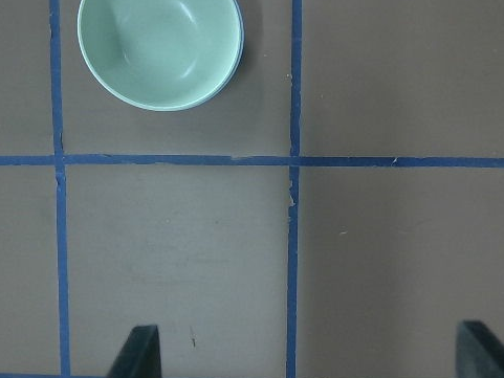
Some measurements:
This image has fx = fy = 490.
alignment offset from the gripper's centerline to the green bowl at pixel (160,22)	12 cm left, 15 cm up
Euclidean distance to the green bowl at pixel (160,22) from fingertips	38 cm
